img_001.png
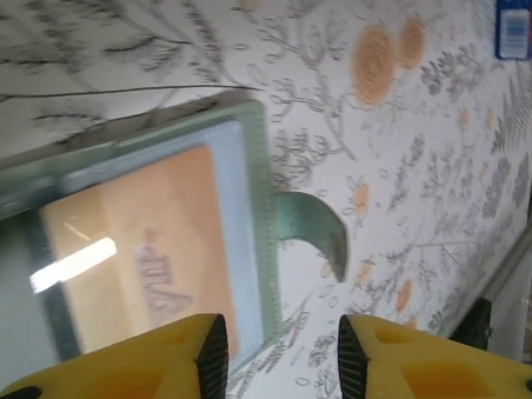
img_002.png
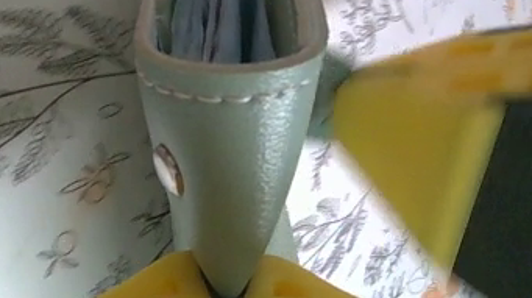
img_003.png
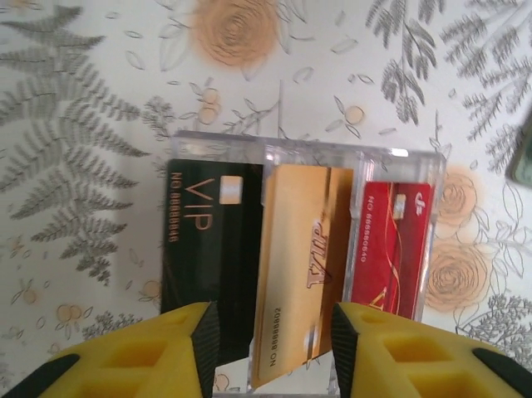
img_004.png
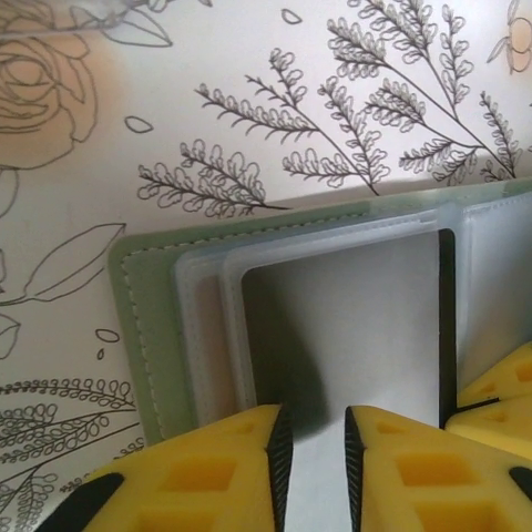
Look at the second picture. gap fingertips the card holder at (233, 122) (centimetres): 3
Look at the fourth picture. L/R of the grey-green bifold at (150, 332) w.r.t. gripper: left
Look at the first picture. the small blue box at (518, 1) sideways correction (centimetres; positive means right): +17
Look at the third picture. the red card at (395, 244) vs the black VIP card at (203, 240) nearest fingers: black VIP card
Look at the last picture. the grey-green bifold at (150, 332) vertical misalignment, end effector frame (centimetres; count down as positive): -2
